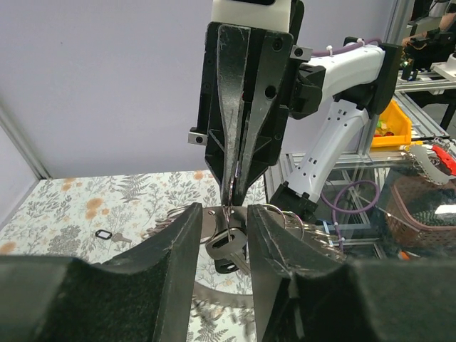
Please say distance from gripper finger tip until the silver key at (x=230, y=251). Report lengths in centimeters. Answer: 2.7 centimetres
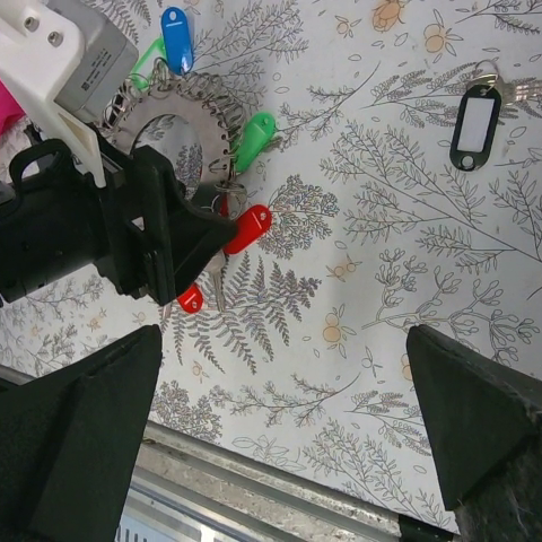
Please say distance from gripper finger tip until the green tag at (x=259, y=130). Report lengths in centimeters. Answer: 21.2 centimetres
